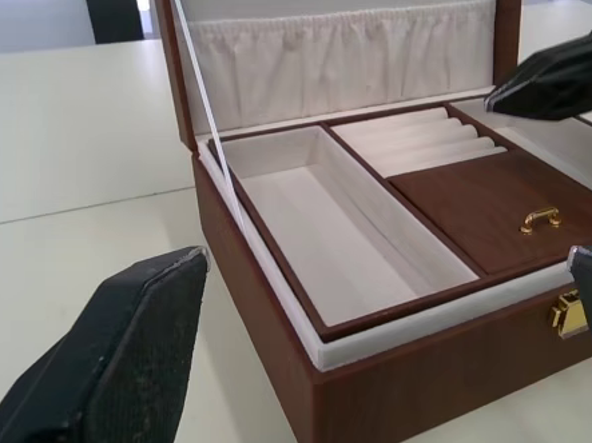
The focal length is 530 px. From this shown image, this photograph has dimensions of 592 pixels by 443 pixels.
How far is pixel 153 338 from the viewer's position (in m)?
0.075

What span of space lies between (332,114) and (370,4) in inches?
2.74

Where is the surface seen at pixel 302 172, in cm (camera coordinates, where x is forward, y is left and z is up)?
(30.3, -0.4, 2.8)

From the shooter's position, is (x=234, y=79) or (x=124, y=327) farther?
(x=234, y=79)

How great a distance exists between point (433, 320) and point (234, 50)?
7.67 inches

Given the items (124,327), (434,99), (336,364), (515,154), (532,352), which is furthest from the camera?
(434,99)

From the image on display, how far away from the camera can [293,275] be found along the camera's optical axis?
0.606 ft

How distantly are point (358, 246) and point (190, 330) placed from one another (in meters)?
0.162

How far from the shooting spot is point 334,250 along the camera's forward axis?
0.246m

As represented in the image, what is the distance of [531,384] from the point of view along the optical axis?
21.2 cm

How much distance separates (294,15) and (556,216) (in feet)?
0.600

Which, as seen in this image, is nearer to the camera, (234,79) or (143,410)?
(143,410)

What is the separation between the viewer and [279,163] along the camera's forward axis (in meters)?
0.302

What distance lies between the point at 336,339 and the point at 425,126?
0.560 ft

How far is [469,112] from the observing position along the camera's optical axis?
322mm

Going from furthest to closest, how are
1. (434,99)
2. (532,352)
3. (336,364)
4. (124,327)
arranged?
(434,99) → (532,352) → (336,364) → (124,327)

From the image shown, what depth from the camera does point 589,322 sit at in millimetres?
89

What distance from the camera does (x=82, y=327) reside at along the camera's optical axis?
0.070 m

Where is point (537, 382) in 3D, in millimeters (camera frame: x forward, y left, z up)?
(213, -101, -68)

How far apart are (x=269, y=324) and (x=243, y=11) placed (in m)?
0.180

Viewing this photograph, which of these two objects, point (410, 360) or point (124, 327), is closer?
point (124, 327)

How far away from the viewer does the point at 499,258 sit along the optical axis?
0.190 metres

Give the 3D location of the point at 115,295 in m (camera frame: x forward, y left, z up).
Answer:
(0.075, 0.025, -0.010)
